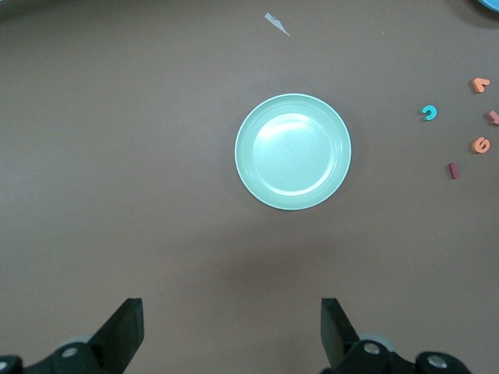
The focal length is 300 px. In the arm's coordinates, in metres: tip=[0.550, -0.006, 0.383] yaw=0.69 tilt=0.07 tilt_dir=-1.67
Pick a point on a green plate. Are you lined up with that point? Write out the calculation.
Green plate: at (293, 147)
Going straight down, the gripper lands at: (256, 197)
Offset right in the image ≈ 0.065 m
Offset up in the image ≈ 0.084 m
Image right, in the arm's axes = (cos(yaw), sin(yaw)) = (cos(0.69), sin(0.69)) = (0.771, 0.637)
Image up, in the arm's axes = (-sin(yaw), cos(yaw)) = (-0.637, 0.771)
Move = offset right × image right + offset up × image up = 0.065 × (0.771, 0.637) + 0.084 × (-0.637, 0.771) = (-0.003, 0.106) m
New position = tip + move = (0.550, -0.006) + (-0.003, 0.106) = (0.547, 0.100) m
Length of the move = √((-0.003)² + 0.106²) = 0.106 m
Lined up (within 0.02 m)? 0.106 ≥ 0.02, so no
